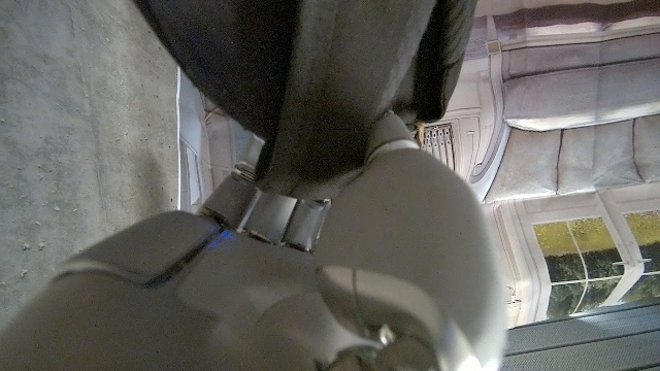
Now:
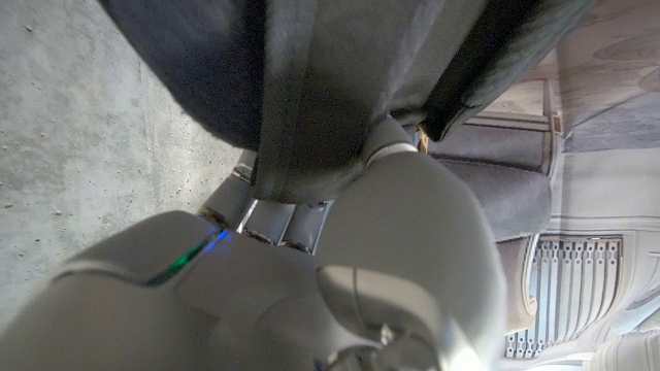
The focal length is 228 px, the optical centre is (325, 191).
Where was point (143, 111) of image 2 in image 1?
[79, 63]
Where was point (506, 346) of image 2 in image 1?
hidden
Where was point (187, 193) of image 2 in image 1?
[126, 144]
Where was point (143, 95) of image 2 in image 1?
[78, 48]
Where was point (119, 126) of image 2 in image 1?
[55, 67]
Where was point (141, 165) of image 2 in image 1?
[79, 106]
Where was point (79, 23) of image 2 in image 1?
out of view
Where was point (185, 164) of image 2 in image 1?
[122, 119]
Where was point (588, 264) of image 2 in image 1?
[435, 148]
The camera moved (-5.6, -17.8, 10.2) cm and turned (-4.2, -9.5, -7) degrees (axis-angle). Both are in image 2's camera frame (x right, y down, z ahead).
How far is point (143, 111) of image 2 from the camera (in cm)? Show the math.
In image 1: (79, 63)
Lens distortion: small, but non-square pixels can throw off triangulation
Estimated depth ≈ 35.4 cm
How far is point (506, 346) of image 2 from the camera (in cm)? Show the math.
In image 1: hidden, so can't triangulate
Estimated depth ≈ 35.6 cm
